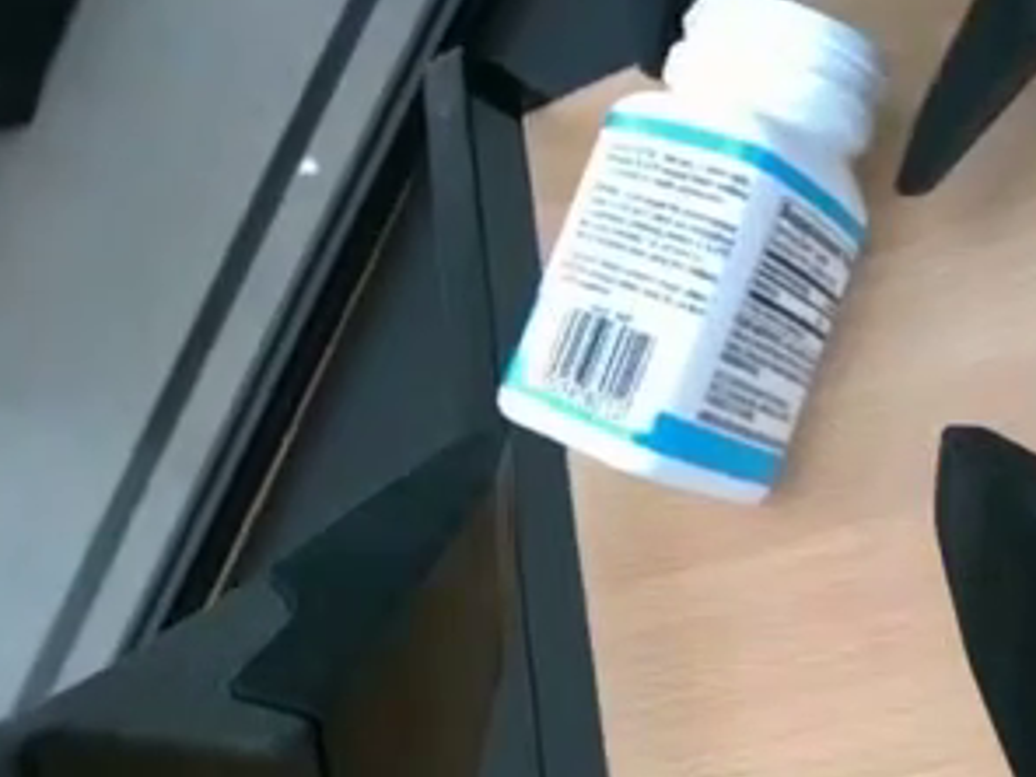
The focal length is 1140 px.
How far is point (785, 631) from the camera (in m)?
0.20
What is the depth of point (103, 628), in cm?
172.3
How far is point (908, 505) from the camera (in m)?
0.20
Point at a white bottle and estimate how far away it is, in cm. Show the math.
Pixel: (715, 229)
Edges: (624, 470), (799, 6)
Apparent span = √((799 − 624)² + (470 − 6)²) = 496 px
Physical span ≈ 8.0 cm
Depth = focal length × physical span / apparent span = 1140 × 8.0 / 496 = 18.4 cm
